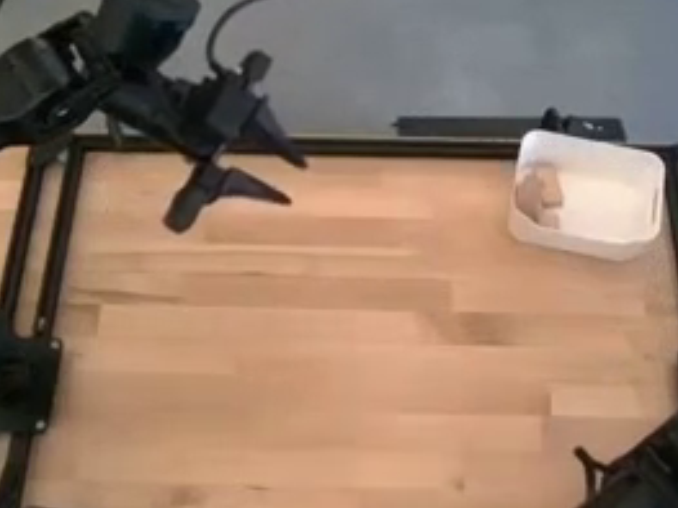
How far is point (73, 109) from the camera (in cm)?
66.7
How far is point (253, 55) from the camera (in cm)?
75.5
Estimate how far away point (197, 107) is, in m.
0.690
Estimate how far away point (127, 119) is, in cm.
72.3
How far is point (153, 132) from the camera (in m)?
0.730
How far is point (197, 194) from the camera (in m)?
0.714
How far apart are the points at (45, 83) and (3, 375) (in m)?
0.412
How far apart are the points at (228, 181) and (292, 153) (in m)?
0.079
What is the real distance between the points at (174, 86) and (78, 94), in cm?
9.2
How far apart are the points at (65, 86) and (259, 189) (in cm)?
19.0
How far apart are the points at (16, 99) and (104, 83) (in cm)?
6.8
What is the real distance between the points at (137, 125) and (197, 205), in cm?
9.2
